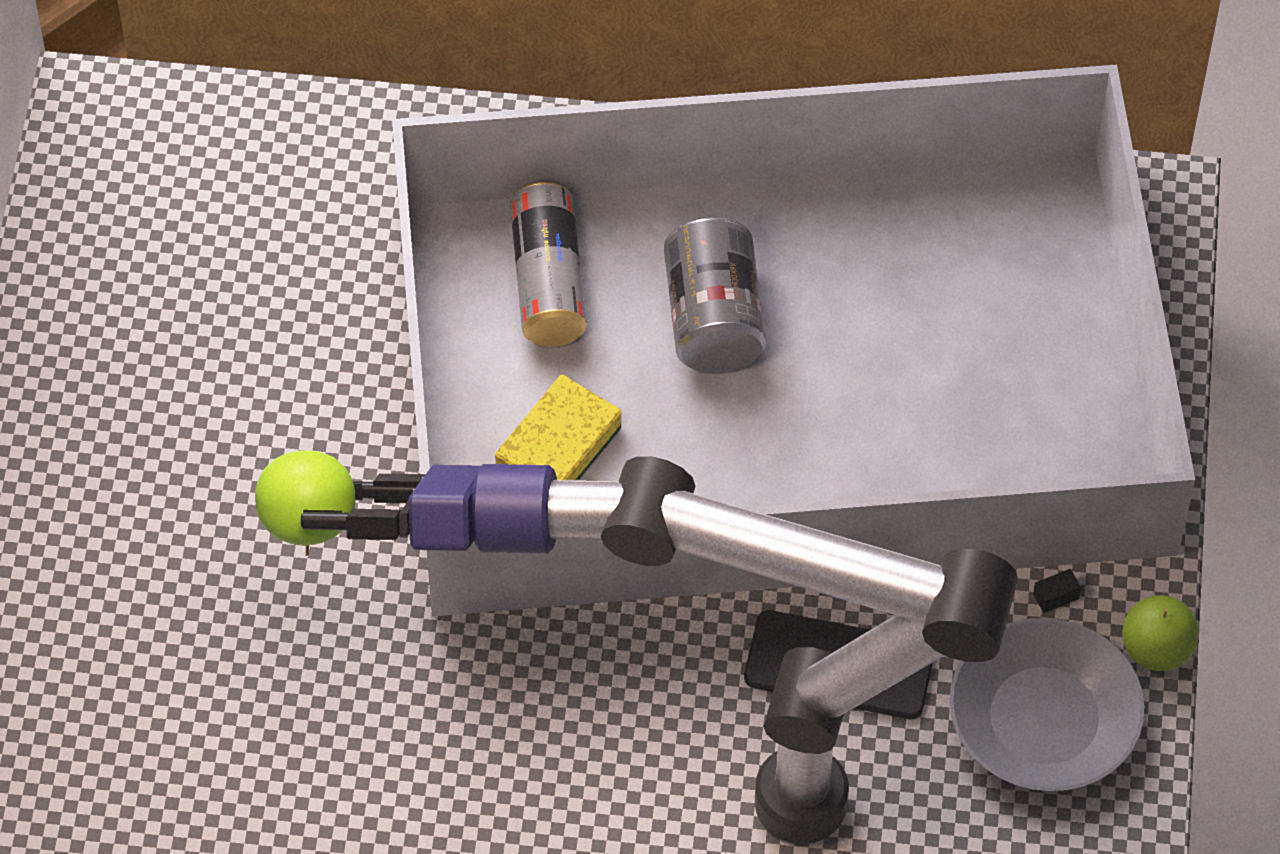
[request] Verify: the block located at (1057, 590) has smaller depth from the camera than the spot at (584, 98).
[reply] Yep
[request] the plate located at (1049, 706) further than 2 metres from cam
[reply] Yep
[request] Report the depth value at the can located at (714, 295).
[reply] 3.46 metres
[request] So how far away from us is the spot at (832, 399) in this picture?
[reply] 3.50 metres
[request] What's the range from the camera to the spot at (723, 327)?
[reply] 3.45 metres
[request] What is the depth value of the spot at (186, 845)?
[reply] 3.29 metres
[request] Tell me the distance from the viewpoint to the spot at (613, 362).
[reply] 3.51 metres
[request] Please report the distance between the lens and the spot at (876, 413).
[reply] 3.49 metres
